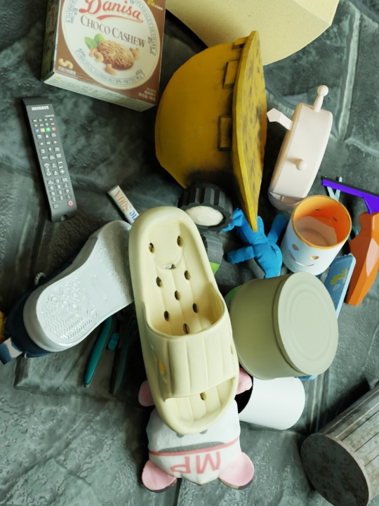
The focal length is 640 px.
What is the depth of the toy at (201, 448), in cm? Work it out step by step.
Edges: (240, 369), (240, 489)
Physical size across the view ≈ 14.8 cm
Size in pixels = 489 - 369 = 120 px
Distance from the camera = focal length × physical size / size in pixels = 640 × 14.8 / 120 = 78.9 cm
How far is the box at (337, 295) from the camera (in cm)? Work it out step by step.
Edges: (345, 254), (305, 380)
Physical size across the view ≈ 19.5 cm
Size in pixels = √((345 - 305)² + (380 - 254)²) = 132 px
Distance from the camera = focal length × physical size / size in pixels = 640 × 19.5 / 132 = 94.5 cm
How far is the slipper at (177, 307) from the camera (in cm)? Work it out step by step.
Edges: (158, 206), (203, 431)
Physical size across the view ≈ 25.3 cm
Size in pixels = √((203 - 158)² + (431 - 206)²) = 229 px
Distance from the camera = focal length × physical size / size in pixels = 640 × 25.3 / 229 = 70.7 cm
